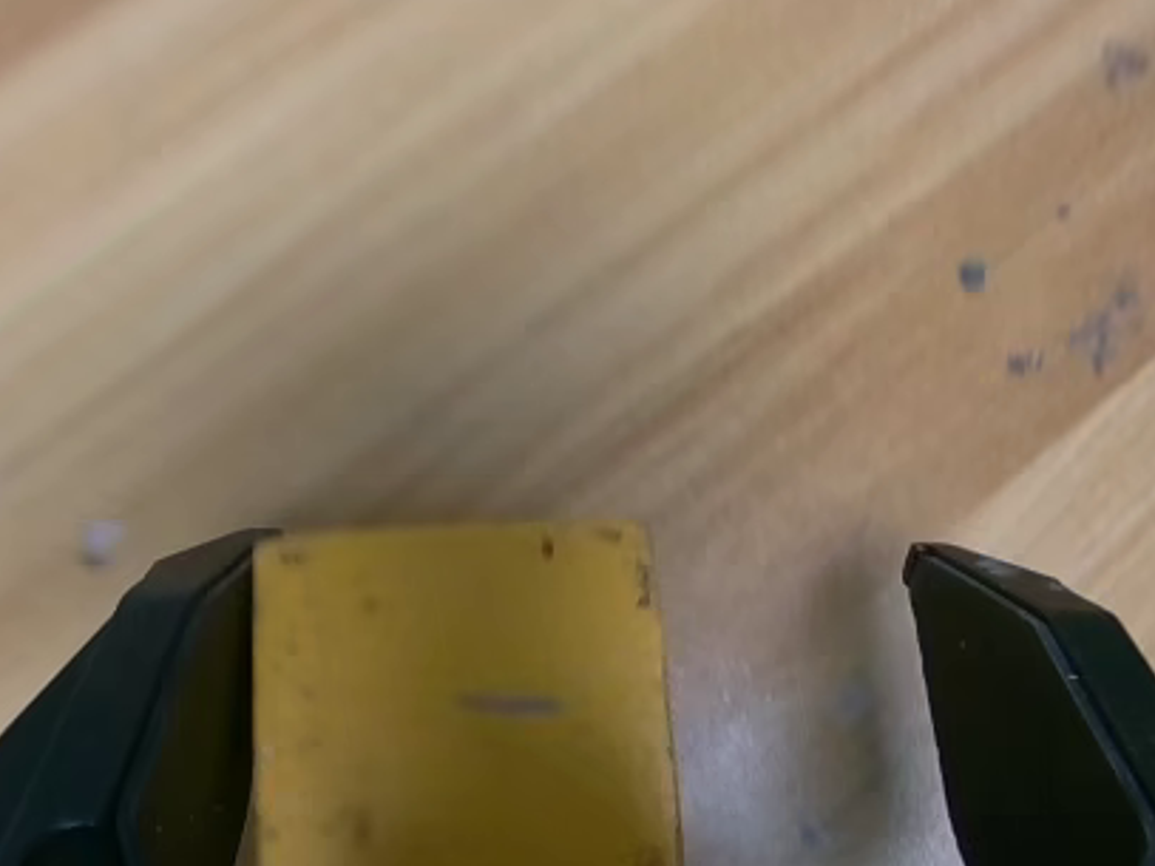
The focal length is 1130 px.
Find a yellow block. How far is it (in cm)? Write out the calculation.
Location: (463, 728)
Endpoints: (255, 741), (669, 718)
Apparent size = sqrt((669 - 255)^2 + (741 - 718)^2) = 415 px
Physical size: about 3.6 cm
Distance from the camera = focal length * physical size / apparent size = 1130 * 3.6 / 415 = 9.8 cm
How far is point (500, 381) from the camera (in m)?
0.148
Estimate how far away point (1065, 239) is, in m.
0.151
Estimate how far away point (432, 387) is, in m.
0.149
